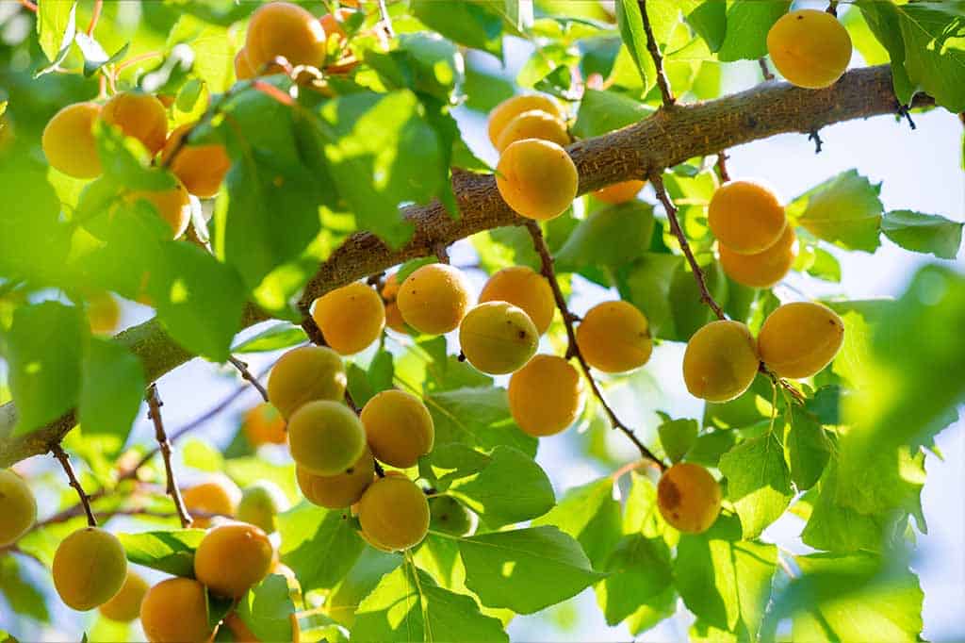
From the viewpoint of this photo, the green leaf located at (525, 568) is 76.1 centimeters away.
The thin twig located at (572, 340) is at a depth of 85.4 centimeters.
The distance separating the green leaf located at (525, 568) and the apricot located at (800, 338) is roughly 17.5 centimeters.
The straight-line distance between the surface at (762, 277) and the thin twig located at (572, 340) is 11.6 centimeters.
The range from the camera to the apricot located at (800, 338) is 75.7 centimeters.
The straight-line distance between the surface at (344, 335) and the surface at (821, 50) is 27.8 centimeters.
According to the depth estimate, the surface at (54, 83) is 75.8 centimeters from the camera.
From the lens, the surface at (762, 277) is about 87.6 centimeters away.
